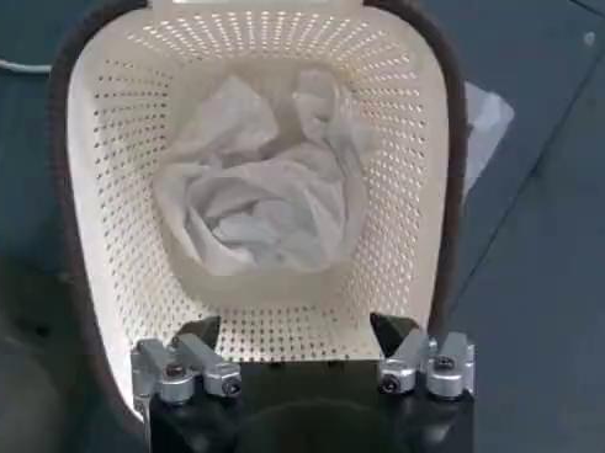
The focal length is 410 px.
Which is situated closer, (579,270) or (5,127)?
(5,127)

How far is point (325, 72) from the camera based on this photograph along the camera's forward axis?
28.3cm

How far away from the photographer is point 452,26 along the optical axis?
1.094 ft

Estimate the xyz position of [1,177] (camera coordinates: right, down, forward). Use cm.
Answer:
(-25.4, -4.1, 32.5)

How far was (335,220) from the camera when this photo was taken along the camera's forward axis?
1.026 ft

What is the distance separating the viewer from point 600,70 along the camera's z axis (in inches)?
14.34

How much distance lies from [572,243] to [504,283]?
7.7 cm

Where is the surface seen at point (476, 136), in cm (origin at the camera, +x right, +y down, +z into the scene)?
(15.3, -8.0, 36.9)

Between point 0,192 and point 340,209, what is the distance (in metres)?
0.287

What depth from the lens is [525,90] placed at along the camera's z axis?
14.22 inches

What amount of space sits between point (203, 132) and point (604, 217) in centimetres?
39.7

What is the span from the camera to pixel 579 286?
448 millimetres

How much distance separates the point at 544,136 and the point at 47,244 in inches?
18.09

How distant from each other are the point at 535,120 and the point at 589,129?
0.180ft

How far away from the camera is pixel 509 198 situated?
39.8 cm

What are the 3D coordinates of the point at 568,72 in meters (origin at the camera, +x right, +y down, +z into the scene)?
(0.227, -0.133, 0.361)

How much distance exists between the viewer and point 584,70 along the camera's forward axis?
1.189ft

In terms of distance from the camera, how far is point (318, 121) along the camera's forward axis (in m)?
0.295

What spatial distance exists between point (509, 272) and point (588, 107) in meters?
0.168

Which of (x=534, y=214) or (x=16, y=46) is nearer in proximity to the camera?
(x=16, y=46)
